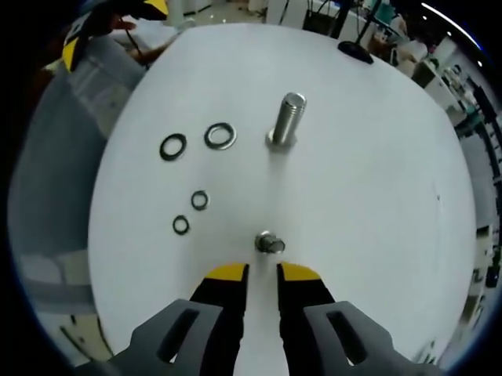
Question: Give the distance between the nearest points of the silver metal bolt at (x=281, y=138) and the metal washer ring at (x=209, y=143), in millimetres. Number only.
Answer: 32

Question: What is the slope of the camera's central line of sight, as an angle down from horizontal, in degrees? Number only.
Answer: 74

